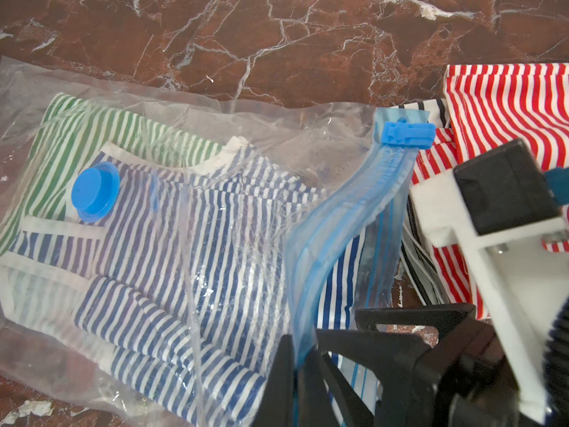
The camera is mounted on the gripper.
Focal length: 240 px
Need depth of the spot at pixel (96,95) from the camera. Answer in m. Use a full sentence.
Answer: From the viewpoint of this photo, the spot at pixel (96,95) is 0.289 metres away.
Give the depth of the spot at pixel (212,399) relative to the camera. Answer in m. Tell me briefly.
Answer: The spot at pixel (212,399) sits 0.196 metres from the camera.
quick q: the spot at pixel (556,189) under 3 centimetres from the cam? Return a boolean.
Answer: false
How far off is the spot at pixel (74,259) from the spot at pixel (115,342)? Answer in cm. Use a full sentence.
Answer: In the real scene, the spot at pixel (115,342) and the spot at pixel (74,259) are separated by 9.0 centimetres, point to point.
